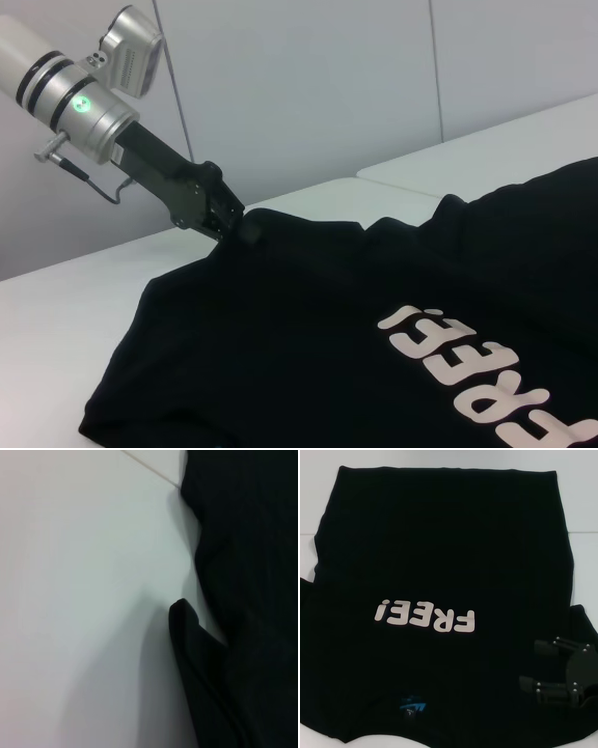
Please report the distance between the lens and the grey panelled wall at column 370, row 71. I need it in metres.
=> 0.942 m
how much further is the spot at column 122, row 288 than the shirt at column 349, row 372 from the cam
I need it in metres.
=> 0.226 m
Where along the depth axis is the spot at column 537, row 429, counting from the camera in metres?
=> 0.316 m
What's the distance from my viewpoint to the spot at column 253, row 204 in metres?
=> 0.925 m
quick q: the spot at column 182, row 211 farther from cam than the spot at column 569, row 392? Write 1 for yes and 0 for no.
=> 1
